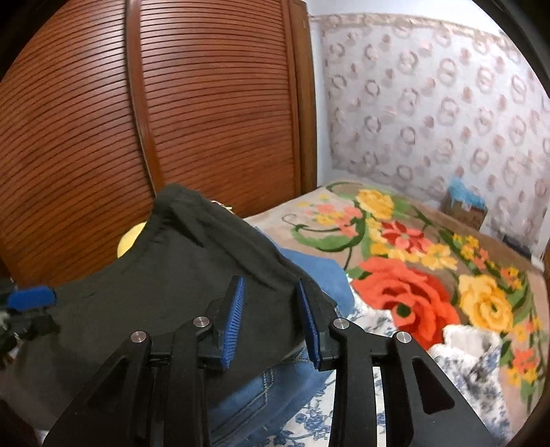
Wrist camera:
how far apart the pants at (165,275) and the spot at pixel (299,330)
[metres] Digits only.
0.096
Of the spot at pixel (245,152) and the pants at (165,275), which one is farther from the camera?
spot at pixel (245,152)
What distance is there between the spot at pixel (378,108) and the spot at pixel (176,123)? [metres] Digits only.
1.548
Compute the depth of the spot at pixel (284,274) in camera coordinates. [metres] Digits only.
0.123
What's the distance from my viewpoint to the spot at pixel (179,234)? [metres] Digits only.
0.153
